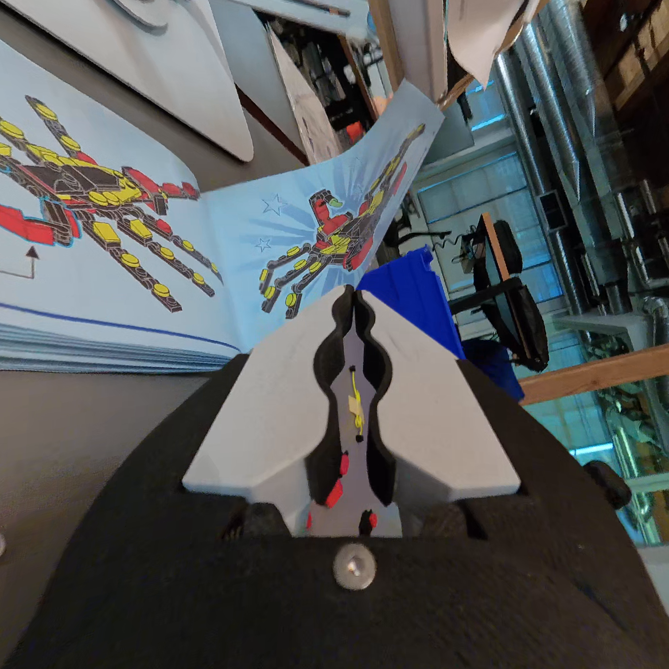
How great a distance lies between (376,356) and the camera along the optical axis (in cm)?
10.1

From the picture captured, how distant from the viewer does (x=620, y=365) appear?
2.430 metres

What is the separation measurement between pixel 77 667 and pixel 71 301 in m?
0.092

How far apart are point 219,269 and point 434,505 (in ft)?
0.485

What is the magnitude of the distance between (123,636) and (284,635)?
0.020 m

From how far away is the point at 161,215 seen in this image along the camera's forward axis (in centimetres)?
15.0

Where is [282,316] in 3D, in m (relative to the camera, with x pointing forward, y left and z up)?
(0.168, 0.023, 0.008)

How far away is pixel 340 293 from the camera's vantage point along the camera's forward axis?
0.404 feet

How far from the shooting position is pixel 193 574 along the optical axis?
5.2 cm

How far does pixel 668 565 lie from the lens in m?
2.261

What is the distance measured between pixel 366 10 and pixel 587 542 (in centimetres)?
26.7

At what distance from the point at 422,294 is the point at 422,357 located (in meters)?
0.341

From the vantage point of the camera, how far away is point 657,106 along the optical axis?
3087mm

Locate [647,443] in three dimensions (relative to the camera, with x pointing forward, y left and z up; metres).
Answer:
(4.298, -4.026, -1.386)

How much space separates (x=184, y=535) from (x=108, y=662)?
17mm

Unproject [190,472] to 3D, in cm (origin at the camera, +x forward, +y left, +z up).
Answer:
(7.0, 2.6, -2.6)

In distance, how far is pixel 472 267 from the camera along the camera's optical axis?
83.59 inches

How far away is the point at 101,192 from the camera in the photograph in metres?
0.129
